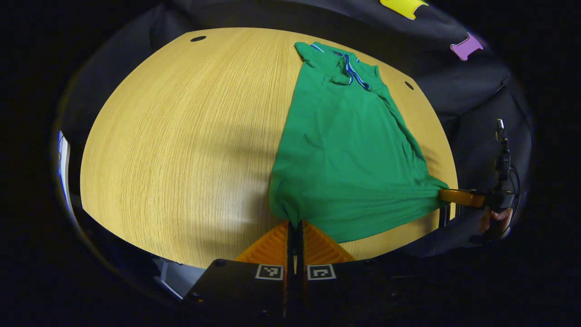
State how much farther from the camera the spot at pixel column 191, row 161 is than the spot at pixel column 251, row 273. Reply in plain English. Roughly 9.6 centimeters farther from the camera.
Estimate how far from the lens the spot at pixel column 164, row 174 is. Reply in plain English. That's 13.5 centimeters.
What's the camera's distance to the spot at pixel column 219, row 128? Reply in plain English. 17.0 centimeters from the camera.
